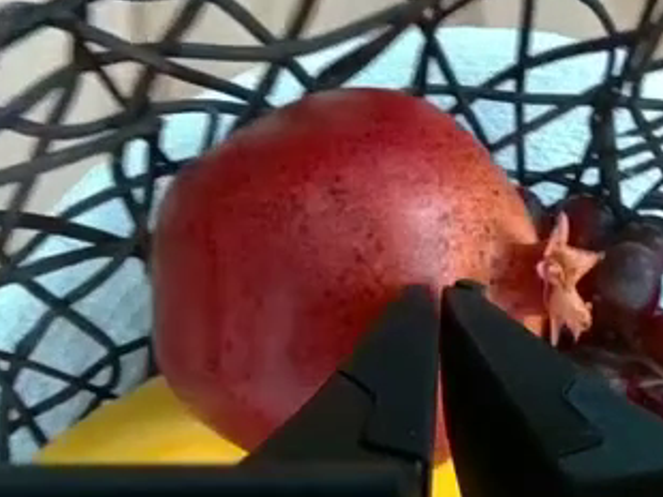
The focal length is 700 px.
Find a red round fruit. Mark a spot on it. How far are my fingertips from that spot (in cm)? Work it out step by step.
Where the fingertips would meet: pixel (449, 319), depth: about 10.9 cm
Red round fruit: pixel (324, 230), depth: about 11.9 cm
Ahead = object depth - fingertip depth = 11.9 - 10.9 = 1.0 cm
Right of the fingertips: about -2.1 cm
Down from the fingertips: about -1.4 cm
Total distance = sqrt(ahead^2 + right^2 + down^2) = sqrt(1.0^2 + (-2.1)^2 + (-1.4)^2) = 2.7 cm
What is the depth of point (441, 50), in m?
0.23
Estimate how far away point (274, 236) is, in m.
0.12
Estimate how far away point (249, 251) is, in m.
0.12
